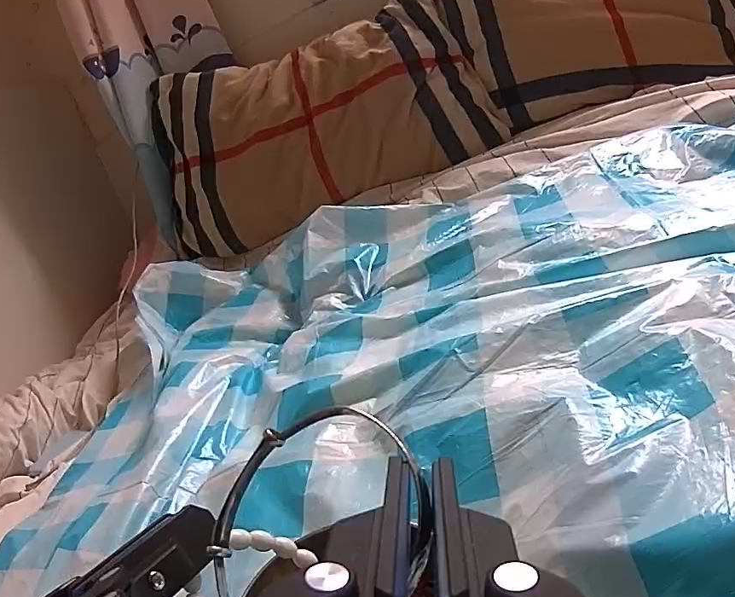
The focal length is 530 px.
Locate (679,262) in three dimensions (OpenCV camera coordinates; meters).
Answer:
(0.215, -0.030, 0.320)

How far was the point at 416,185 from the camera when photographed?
32.55 inches

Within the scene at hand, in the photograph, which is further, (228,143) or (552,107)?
(228,143)

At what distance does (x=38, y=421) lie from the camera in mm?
627

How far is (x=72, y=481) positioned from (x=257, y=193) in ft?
1.961

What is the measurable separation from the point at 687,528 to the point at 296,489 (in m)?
0.215

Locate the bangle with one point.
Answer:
[267, 444]

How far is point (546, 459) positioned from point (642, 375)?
0.066 metres

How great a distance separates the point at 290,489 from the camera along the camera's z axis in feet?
0.968

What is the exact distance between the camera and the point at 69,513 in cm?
37.4

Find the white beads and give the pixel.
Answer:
(266, 542)

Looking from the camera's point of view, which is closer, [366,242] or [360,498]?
[360,498]

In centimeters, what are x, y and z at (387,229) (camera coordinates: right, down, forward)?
(2.6, -9.1, 69.4)

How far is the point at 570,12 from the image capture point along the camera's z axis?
75.9cm

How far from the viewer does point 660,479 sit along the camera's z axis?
17.8 cm

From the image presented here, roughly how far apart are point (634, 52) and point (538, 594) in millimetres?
915

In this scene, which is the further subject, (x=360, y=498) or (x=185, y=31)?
(x=185, y=31)

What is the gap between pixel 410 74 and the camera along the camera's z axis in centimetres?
82.9

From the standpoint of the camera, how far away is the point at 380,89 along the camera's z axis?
0.837 metres
